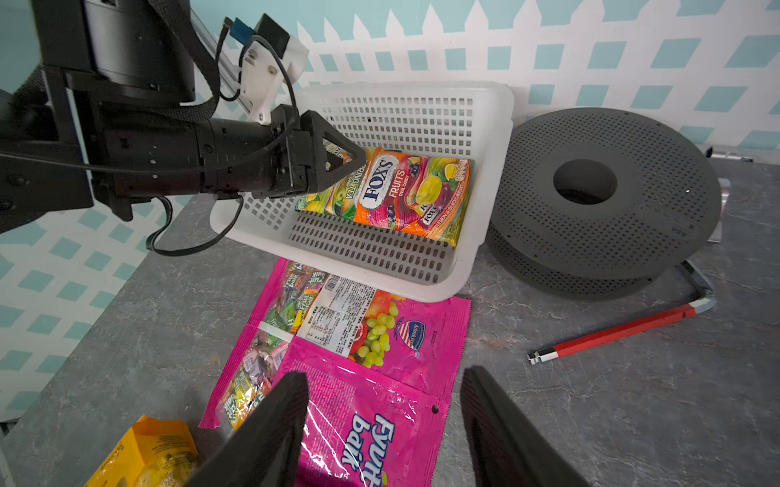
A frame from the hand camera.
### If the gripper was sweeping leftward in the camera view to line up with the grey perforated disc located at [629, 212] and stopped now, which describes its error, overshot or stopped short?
overshot

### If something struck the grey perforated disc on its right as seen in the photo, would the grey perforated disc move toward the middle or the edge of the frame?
the middle

